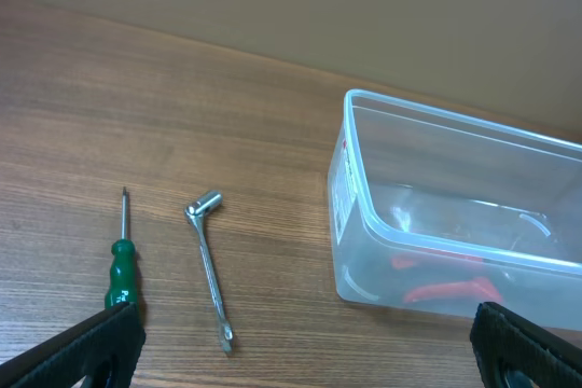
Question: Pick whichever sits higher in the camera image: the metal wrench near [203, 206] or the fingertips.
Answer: the metal wrench near [203, 206]

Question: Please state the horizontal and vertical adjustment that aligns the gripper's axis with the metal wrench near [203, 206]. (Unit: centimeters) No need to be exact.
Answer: left 9 centimeters and down 7 centimeters

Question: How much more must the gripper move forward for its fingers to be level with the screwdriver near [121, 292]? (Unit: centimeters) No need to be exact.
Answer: 10 centimeters

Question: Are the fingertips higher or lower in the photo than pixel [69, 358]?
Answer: higher

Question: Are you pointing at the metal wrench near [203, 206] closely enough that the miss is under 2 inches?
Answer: no

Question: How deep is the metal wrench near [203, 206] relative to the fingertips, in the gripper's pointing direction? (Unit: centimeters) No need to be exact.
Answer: 19 centimeters

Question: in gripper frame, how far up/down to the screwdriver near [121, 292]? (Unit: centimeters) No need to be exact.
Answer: down 8 centimeters

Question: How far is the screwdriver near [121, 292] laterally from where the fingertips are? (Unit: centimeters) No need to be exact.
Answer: left 12 centimeters

